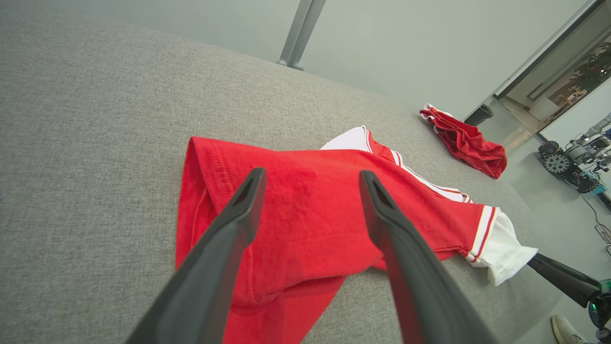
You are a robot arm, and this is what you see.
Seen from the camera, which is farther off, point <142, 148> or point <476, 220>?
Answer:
point <476, 220>
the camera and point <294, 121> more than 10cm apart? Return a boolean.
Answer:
true
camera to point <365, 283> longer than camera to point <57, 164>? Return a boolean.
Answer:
true
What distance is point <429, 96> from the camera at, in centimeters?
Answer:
96.9
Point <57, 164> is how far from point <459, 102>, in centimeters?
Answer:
126.5
